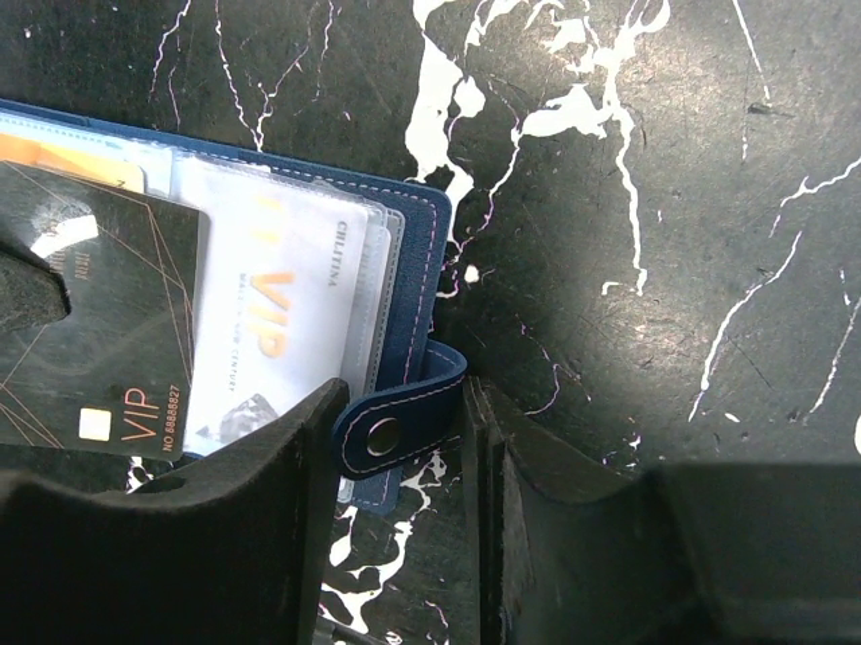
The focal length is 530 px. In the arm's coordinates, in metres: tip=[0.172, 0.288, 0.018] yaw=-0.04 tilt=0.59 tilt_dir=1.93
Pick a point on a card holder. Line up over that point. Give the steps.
Card holder: at (401, 419)
Spot straight below the gripper: (402, 387)
Gap right in the picture ≈ 0.007 m
Gap up in the picture ≈ 0.004 m
Picture right, in the arm's axes = (cos(yaw), sin(yaw)) = (cos(-0.04), sin(-0.04)) = (0.999, -0.040)
Picture up, in the arm's axes = (-sin(yaw), cos(yaw)) = (0.040, 0.999)
Move = gap right × picture right + gap up × picture up = 0.007 × (0.999, -0.040) + 0.004 × (0.040, 0.999) = (0.007, 0.004) m
New position = tip + move = (0.172, 0.288) + (0.007, 0.004) = (0.179, 0.292) m
Distance to move = √(0.007² + 0.004²) = 0.008 m
Lined up already (within 0.02 m)? 0.008 < 0.02, so yes
